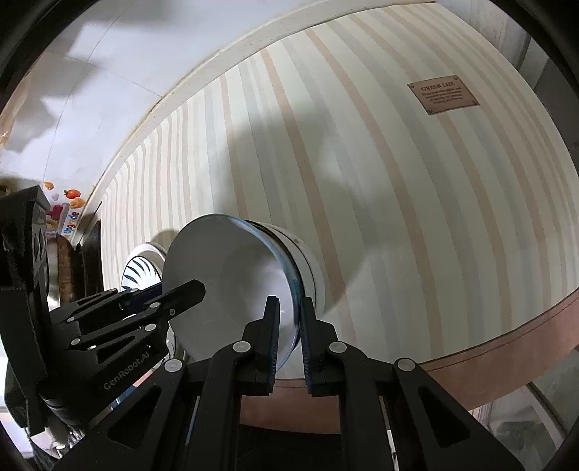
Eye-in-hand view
From where the picture was taken, pixel 203,284 is about 14.6 cm away.
From where the picture was taken, pixel 265,203 is about 25.3 cm away.
From where the picture was taken, pixel 449,150 is about 16.7 cm away.
